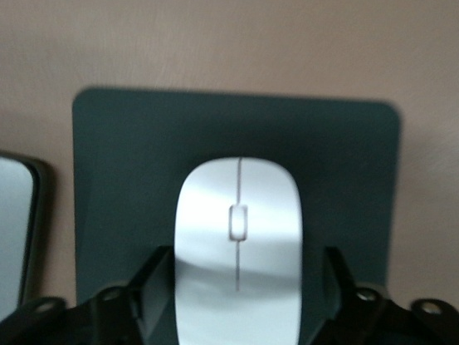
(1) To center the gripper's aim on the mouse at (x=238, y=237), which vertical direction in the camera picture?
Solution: Up.
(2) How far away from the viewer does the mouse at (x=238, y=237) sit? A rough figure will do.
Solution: 6 inches.
